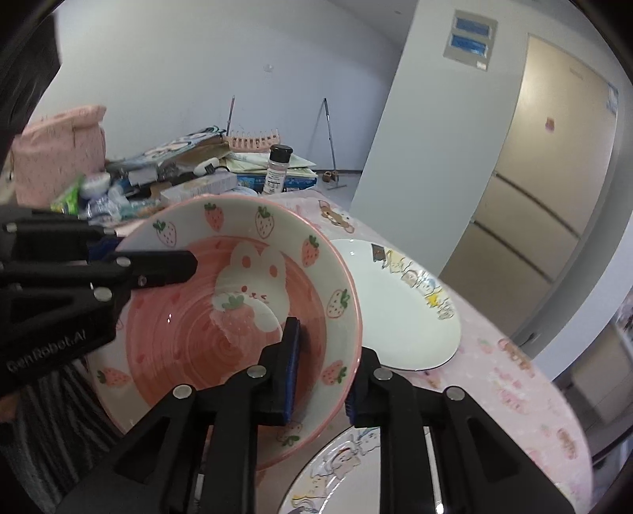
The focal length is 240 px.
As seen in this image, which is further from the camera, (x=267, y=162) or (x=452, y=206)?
(x=452, y=206)

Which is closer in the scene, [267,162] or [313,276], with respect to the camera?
[313,276]

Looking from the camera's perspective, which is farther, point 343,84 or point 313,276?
point 343,84

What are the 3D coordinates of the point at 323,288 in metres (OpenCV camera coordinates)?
(0.003, 0.011, 0.106)

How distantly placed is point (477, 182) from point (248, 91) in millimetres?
2147

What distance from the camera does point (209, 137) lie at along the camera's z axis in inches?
15.82

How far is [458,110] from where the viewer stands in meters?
1.142

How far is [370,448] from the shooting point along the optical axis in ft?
0.447

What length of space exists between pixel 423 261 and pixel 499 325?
84.1 centimetres

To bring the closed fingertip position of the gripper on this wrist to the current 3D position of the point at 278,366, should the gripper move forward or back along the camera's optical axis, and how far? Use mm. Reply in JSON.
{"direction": "back", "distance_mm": 47}

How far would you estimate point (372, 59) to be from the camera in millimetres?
2385

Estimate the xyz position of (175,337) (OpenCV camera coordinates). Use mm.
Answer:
(-81, 42, 119)

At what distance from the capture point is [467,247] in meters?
0.970

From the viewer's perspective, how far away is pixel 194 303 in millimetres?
130

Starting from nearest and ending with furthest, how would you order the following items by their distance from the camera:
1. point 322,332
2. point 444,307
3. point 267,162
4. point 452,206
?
1. point 322,332
2. point 444,307
3. point 267,162
4. point 452,206

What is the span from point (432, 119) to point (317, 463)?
1.797 meters

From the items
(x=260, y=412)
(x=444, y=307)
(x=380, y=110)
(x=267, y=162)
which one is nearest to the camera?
(x=260, y=412)

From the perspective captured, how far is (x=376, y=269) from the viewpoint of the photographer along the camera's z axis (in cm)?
33.6

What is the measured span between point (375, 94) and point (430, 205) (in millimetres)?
2472

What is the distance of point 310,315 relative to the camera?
0.116 metres

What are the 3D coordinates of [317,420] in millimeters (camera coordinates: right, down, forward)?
(0, 52, 69)

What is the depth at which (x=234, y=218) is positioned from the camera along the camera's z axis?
11.9 cm

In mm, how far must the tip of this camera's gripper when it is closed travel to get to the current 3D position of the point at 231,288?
57

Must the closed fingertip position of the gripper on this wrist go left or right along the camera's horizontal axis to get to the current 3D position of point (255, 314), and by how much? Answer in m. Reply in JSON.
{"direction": "left", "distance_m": 0.036}

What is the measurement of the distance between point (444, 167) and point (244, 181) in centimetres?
144.8

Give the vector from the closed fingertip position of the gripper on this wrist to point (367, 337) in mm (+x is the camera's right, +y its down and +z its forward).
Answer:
(53, 40, 113)

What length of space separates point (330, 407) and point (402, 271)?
0.956 feet
